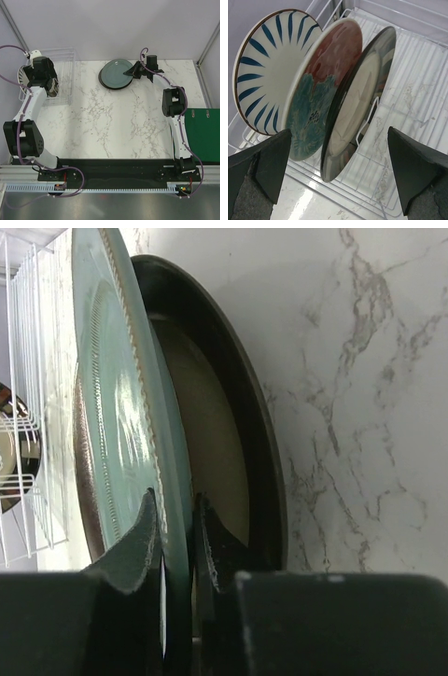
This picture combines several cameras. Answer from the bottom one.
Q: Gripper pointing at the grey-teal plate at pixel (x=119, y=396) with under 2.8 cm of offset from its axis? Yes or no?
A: No
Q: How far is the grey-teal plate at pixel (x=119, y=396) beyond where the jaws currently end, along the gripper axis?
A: 8.2 cm
